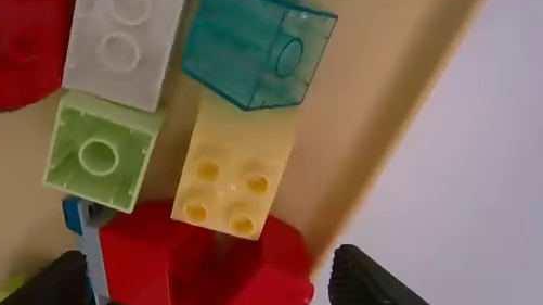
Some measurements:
### If the image were flipped vertically, which would be further left, the light green block @ (101, 152) or the pale yellow block @ (236, 168)?
The light green block.

### After rotating this photo by 180 degrees, is the pale yellow block @ (236, 168) to the left or right of the light green block @ (101, 152)?
Left.

